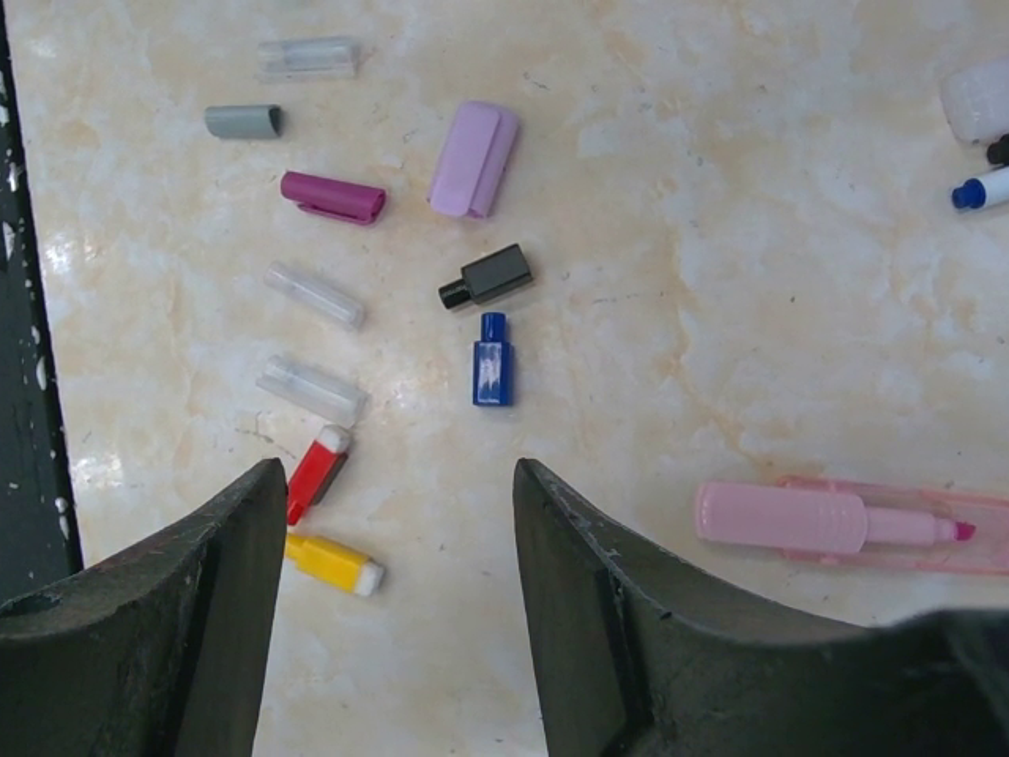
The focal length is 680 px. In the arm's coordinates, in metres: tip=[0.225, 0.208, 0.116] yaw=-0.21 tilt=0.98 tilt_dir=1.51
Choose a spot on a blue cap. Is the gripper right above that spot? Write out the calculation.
Blue cap: pixel (494, 319)
Where the gripper would land: (469, 465)
Gap right in the picture: about 0.011 m
Gap up in the picture: about 0.053 m
Picture right, in the arm's axes = (cos(yaw), sin(yaw)) = (cos(-0.21), sin(-0.21)) = (0.978, -0.208)
Picture up, in the arm's axes = (-sin(yaw), cos(yaw)) = (0.208, 0.978)
Move = gap right * picture right + gap up * picture up = 0.011 * (0.978, -0.208) + 0.053 * (0.208, 0.978) = (0.022, 0.050) m
Goal = tip + move = (0.225, 0.208) + (0.022, 0.050) = (0.247, 0.258) m
Length of the move = sqrt(0.022^2 + 0.050^2) = 0.055 m
Lined up (within 0.02 m)? 0.055 >= 0.02, so no
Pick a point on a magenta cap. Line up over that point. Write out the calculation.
Magenta cap: pixel (484, 126)
Where the gripper would land: (469, 465)
Gap right in the picture: about 0.009 m
Gap up in the picture: about 0.120 m
Picture right, in the arm's axes = (cos(yaw), sin(yaw)) = (cos(-0.21), sin(-0.21)) = (0.978, -0.208)
Picture up, in the arm's axes = (-sin(yaw), cos(yaw)) = (0.208, 0.978)
Move = gap right * picture right + gap up * picture up = 0.009 * (0.978, -0.208) + 0.120 * (0.208, 0.978) = (0.034, 0.115) m
Goal = tip + move = (0.225, 0.208) + (0.034, 0.115) = (0.259, 0.323) m
Length of the move = sqrt(0.034^2 + 0.115^2) = 0.120 m
Lined up to begin with (within 0.02 m)? 0.120 >= 0.02, so no
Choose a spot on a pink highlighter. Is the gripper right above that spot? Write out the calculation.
Pink highlighter: pixel (833, 521)
Where the gripper would land: (469, 465)
Gap right in the picture: about 0.116 m
Gap up in the picture: about -0.016 m
Picture right, in the arm's axes = (cos(yaw), sin(yaw)) = (cos(-0.21), sin(-0.21)) = (0.978, -0.208)
Picture up, in the arm's axes = (-sin(yaw), cos(yaw)) = (0.208, 0.978)
Move = gap right * picture right + gap up * picture up = 0.116 * (0.978, -0.208) + (-0.016) * (0.208, 0.978) = (0.110, -0.040) m
Goal = tip + move = (0.225, 0.208) + (0.110, -0.040) = (0.335, 0.168) m
Length of the move = sqrt(0.110^2 + (-0.040)^2) = 0.117 m
Lined up (within 0.02 m)? 0.117 >= 0.02, so no
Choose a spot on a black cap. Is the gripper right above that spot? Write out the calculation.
Black cap: pixel (1005, 150)
Where the gripper would land: (469, 465)
Gap right in the picture: about 0.172 m
Gap up in the picture: about 0.099 m
Picture right, in the arm's axes = (cos(yaw), sin(yaw)) = (cos(-0.21), sin(-0.21)) = (0.978, -0.208)
Picture up, in the arm's axes = (-sin(yaw), cos(yaw)) = (0.208, 0.978)
Move = gap right * picture right + gap up * picture up = 0.172 * (0.978, -0.208) + 0.099 * (0.208, 0.978) = (0.189, 0.061) m
Goal = tip + move = (0.225, 0.208) + (0.189, 0.061) = (0.414, 0.269) m
Length of the move = sqrt(0.189^2 + 0.061^2) = 0.199 m
Lined up (within 0.02 m)? 0.199 >= 0.02, so no
